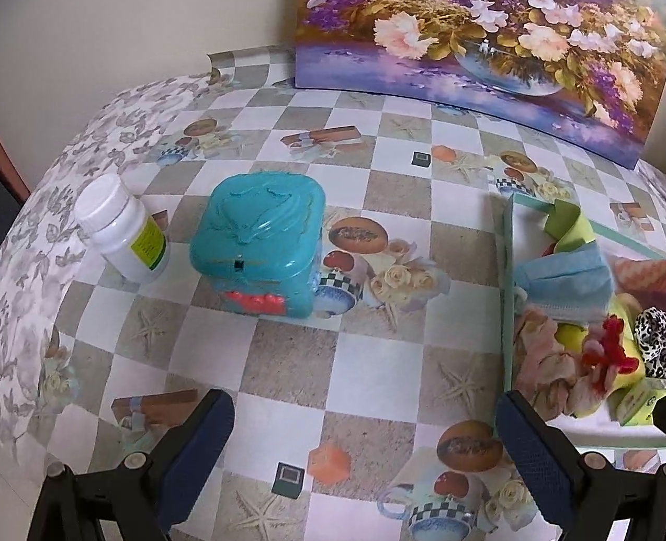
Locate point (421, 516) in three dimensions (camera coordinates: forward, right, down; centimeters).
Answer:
(16.8, 5.9, 17.0)

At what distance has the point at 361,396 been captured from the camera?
21.7 centimetres

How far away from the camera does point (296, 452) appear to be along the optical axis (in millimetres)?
198

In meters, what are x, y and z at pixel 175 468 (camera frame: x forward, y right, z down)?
(0.065, -0.043, 0.050)

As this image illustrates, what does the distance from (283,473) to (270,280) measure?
13.5cm

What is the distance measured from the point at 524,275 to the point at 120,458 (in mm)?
375

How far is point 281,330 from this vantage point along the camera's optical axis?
0.246 meters

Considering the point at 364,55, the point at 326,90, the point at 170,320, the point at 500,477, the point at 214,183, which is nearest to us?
the point at 500,477

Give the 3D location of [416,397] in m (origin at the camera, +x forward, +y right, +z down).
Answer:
(0.215, 0.060, 0.092)

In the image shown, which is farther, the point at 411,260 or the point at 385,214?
the point at 385,214

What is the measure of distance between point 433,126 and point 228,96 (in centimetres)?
32.3

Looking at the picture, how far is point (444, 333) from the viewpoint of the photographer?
23.9 centimetres

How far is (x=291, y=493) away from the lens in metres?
0.182

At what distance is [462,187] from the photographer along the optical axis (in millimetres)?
319

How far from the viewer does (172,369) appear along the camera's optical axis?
23.2cm

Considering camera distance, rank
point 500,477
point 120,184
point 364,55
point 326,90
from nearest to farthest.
point 500,477 < point 120,184 < point 364,55 < point 326,90

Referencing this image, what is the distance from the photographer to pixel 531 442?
0.233 ft

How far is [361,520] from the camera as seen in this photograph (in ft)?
0.556

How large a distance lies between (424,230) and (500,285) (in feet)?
0.286

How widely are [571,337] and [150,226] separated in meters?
0.360

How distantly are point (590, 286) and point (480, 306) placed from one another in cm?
9.8

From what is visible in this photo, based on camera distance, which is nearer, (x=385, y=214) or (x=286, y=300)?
(x=286, y=300)
